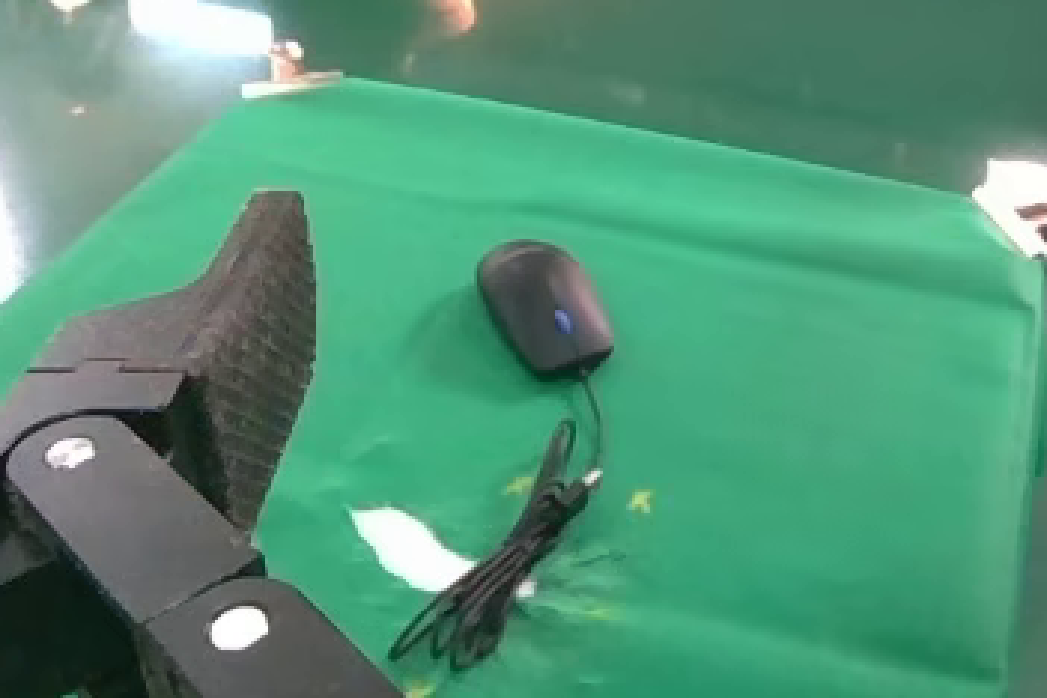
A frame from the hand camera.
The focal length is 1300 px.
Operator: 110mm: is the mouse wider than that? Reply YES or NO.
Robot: NO
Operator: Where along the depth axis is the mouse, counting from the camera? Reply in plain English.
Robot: 756mm, roughly.
